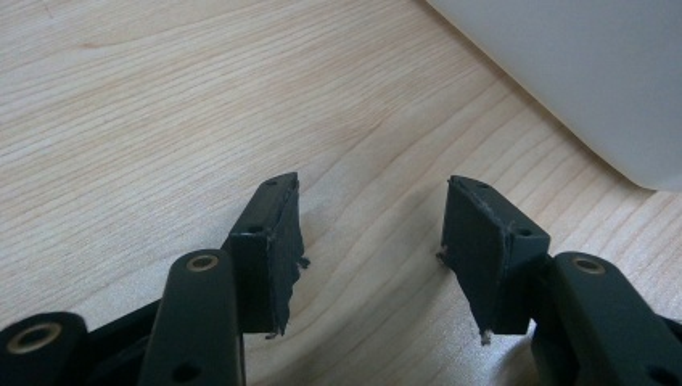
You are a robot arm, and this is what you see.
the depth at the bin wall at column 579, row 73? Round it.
~11 cm.
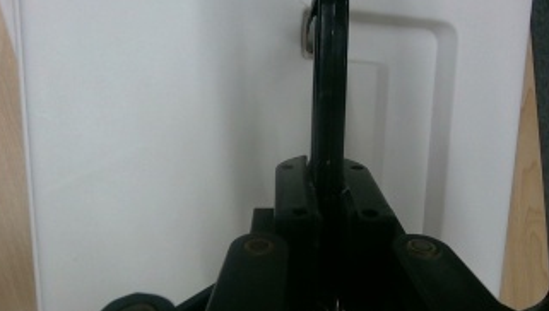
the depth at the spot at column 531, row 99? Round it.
~39 cm.
